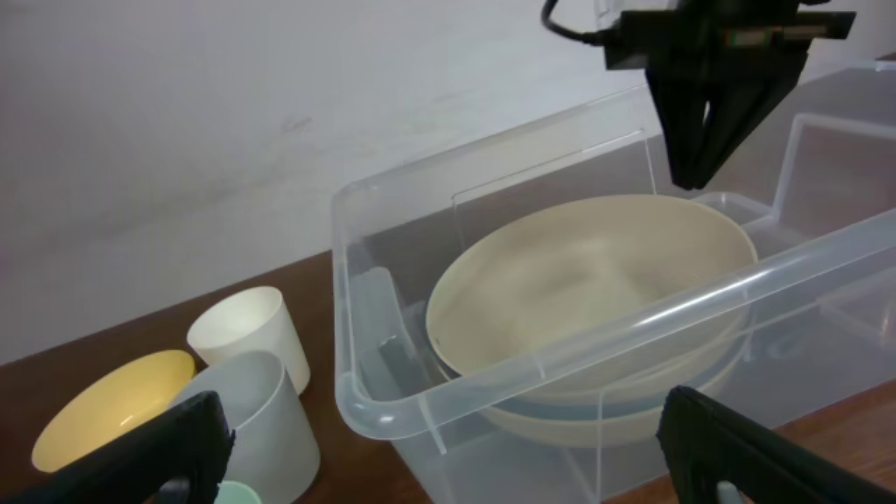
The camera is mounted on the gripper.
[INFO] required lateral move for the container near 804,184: right
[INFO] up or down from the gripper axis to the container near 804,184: down
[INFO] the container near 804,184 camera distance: 37 cm
